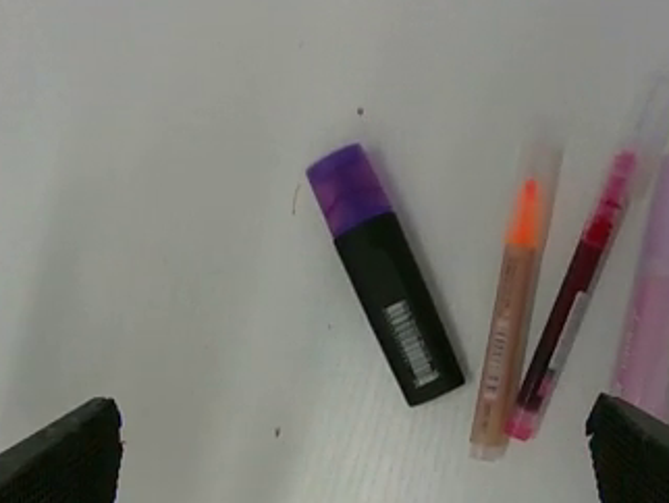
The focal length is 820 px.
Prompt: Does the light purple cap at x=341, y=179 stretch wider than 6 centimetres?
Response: no

